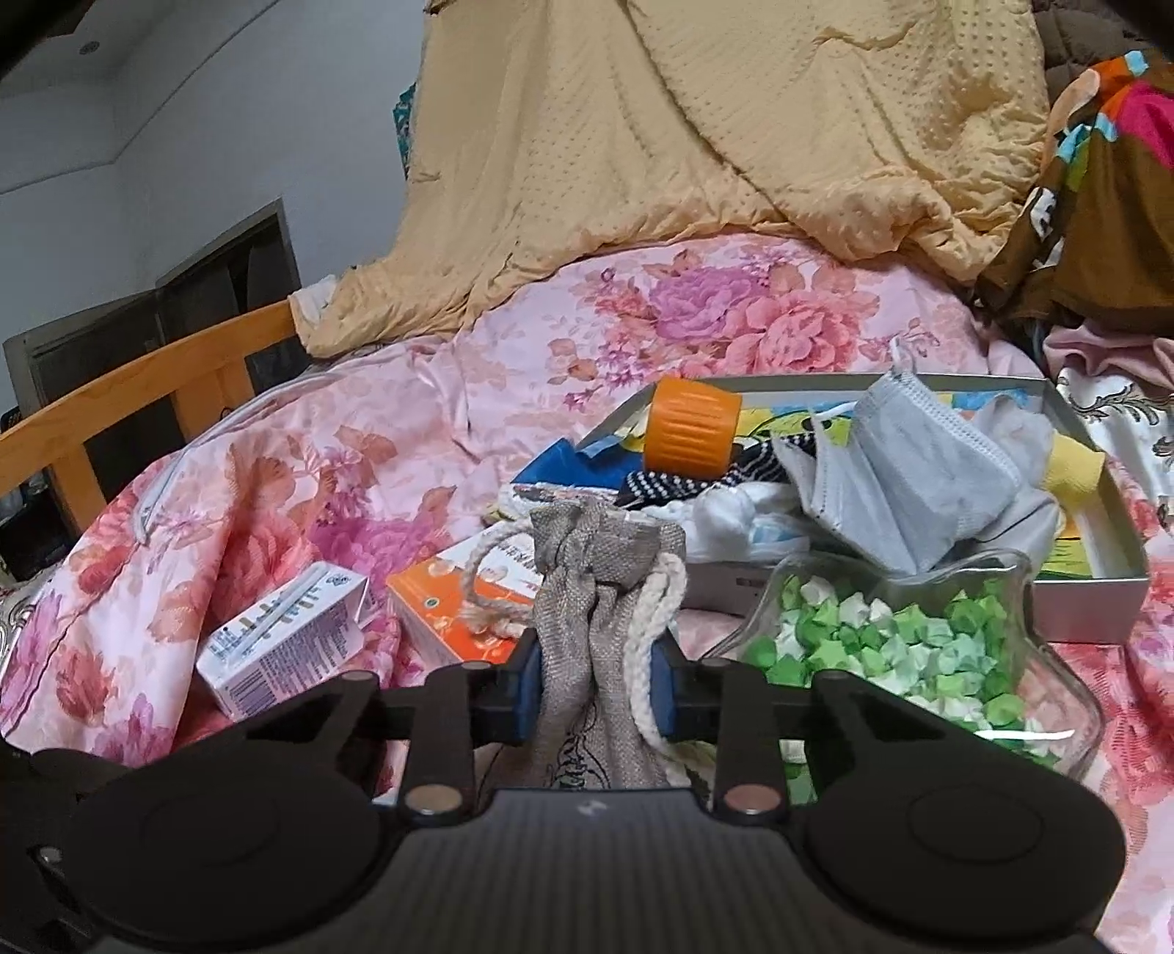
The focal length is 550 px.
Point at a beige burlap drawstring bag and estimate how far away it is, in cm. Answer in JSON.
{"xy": [613, 568], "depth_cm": 14.1}
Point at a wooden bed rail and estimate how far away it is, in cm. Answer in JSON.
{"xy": [202, 369], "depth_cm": 52.8}
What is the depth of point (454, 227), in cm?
86.9
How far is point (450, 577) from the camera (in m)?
0.256
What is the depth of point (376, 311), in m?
0.670
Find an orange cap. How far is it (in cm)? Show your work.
Pixel: (690, 432)
Edge pixels: (682, 476), (700, 382)
Size in the image = sqrt((700 - 682)^2 + (476 - 382)^2) = 96 px
Real size ≈ 4.5 cm
Depth = focal length * real size / size in the image = 550 * 4.5 / 96 = 25.8 cm
